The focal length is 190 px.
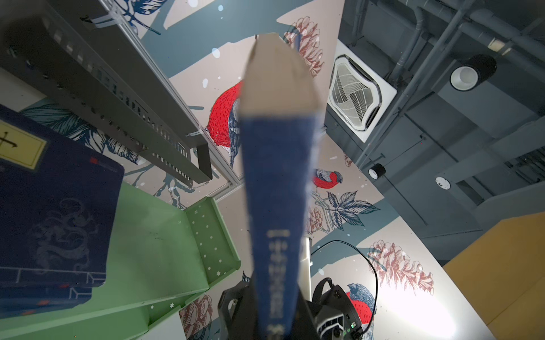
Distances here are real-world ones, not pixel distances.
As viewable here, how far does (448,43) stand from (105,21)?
6.742 feet

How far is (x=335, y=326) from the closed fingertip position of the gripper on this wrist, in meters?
0.160

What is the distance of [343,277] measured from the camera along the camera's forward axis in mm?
741

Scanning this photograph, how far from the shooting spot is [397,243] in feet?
2.471

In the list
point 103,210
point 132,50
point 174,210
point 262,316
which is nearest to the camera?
point 262,316

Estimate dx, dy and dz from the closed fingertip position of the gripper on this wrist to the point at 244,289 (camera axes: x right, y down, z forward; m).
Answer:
(-0.032, 0.084, 0.127)

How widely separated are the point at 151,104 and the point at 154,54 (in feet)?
0.303

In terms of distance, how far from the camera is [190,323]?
76.2 cm

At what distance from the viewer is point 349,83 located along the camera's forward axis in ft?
7.734

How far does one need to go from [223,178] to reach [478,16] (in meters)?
1.818

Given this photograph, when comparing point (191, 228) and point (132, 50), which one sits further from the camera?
point (191, 228)

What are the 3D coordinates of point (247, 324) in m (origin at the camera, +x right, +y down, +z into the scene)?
(-0.008, 0.048, 0.062)

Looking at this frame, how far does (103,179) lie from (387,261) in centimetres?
88.8

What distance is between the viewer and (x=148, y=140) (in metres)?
0.316

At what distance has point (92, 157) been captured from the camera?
0.216 metres

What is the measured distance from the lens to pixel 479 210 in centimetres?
174.3

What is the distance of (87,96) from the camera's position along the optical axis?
0.224 metres

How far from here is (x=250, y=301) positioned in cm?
7.0

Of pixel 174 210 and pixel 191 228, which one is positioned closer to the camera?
pixel 174 210

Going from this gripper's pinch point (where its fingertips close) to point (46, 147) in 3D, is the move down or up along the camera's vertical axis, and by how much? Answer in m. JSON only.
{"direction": "up", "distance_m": 0.066}

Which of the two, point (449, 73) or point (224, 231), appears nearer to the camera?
point (224, 231)

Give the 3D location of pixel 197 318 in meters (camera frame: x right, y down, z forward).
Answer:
(-0.294, 0.572, 0.765)

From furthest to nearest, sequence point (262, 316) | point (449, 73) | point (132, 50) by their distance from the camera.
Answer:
point (449, 73) → point (132, 50) → point (262, 316)

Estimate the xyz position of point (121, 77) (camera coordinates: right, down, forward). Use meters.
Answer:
(-0.265, -0.147, 0.339)

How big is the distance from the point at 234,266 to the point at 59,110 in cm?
46.2

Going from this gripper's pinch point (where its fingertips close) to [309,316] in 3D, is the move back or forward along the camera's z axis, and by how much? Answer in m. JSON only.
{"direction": "back", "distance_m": 0.029}

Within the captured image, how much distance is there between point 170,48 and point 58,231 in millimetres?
361
